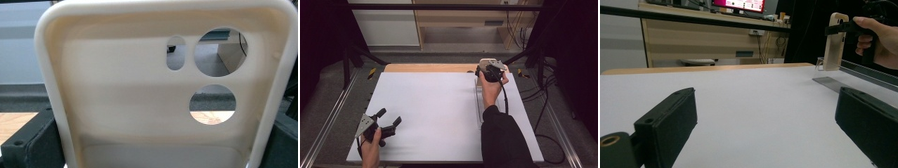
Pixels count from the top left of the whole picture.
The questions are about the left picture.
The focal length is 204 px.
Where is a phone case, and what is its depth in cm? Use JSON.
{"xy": [165, 128], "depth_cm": 7.8}
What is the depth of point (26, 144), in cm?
6.2
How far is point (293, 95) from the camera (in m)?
1.076
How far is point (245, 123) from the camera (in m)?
0.075
